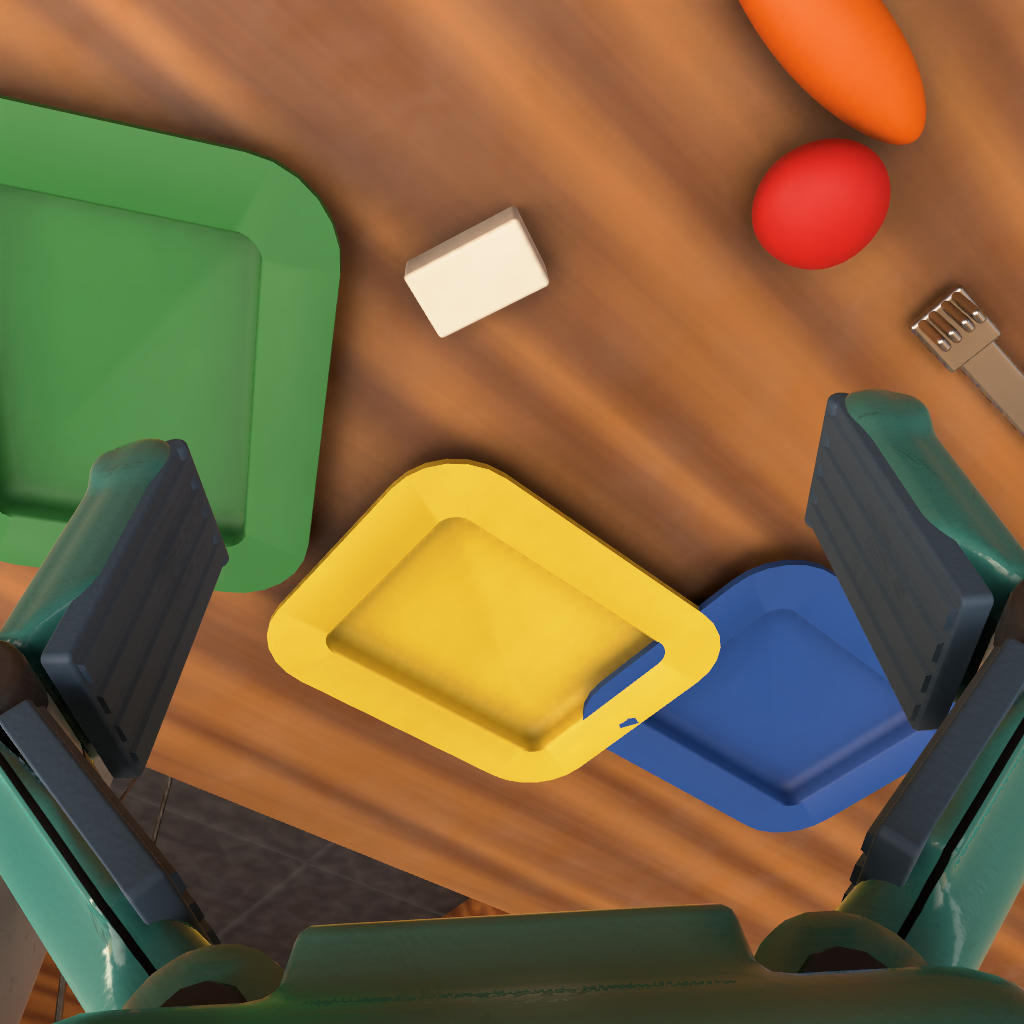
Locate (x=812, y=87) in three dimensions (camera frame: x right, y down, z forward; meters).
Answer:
(0.103, -0.146, 0.293)

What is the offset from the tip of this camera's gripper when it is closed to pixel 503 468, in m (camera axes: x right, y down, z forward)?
(-0.004, -0.015, 0.271)

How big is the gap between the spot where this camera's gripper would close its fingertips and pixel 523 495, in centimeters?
25.7

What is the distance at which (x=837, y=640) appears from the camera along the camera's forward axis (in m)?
0.462

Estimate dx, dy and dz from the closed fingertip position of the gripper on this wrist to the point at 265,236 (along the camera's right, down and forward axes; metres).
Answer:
(-0.091, -0.097, 0.180)

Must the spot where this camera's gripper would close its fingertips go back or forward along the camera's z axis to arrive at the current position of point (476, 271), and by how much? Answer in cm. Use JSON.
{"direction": "forward", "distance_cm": 19.4}

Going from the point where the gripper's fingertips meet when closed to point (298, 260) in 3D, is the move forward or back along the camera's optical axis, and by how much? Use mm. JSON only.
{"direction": "forward", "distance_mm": 186}

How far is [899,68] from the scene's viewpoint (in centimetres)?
28.5

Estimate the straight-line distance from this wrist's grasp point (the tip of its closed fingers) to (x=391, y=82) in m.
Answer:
0.229

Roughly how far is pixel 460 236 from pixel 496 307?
0.031m

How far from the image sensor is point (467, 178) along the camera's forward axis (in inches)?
12.88

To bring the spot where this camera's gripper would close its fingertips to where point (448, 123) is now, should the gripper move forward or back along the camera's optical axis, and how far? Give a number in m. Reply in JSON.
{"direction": "forward", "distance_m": 0.179}

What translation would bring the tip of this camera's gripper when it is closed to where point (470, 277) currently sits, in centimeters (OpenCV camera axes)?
(-1.6, -8.6, 19.6)

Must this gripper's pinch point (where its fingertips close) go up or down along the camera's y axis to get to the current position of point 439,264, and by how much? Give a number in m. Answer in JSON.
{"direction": "up", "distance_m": 0.090}

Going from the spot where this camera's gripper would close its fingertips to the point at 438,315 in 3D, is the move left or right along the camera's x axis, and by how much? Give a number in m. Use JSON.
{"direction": "left", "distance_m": 0.029}

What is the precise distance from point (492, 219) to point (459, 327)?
0.143ft

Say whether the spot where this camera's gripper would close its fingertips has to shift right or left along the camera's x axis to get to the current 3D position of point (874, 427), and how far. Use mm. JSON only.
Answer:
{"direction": "right", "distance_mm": 51}

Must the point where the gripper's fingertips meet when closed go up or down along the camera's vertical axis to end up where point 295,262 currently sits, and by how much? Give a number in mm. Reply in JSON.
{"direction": "up", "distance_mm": 89}

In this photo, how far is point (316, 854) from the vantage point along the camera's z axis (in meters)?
1.850

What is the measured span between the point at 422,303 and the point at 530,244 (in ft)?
0.158
